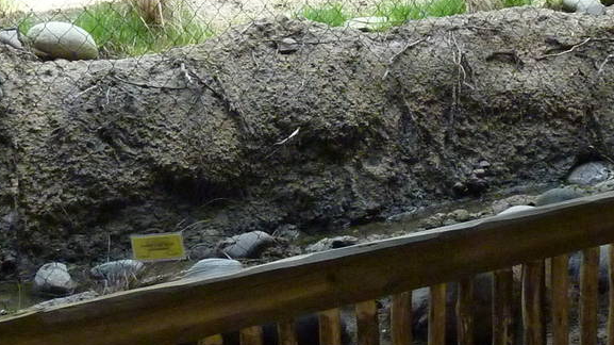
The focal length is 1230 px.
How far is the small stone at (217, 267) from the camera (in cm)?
470.0
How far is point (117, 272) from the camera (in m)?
4.061
